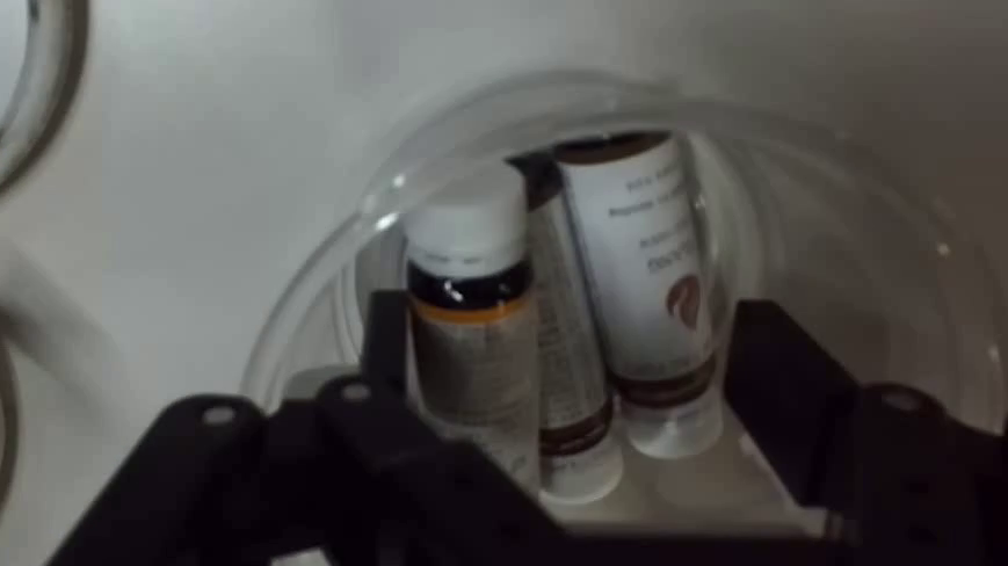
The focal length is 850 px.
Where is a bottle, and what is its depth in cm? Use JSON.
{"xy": [626, 179], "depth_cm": 15.8}
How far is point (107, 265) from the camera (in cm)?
19.5
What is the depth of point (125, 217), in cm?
19.0
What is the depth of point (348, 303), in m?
0.20
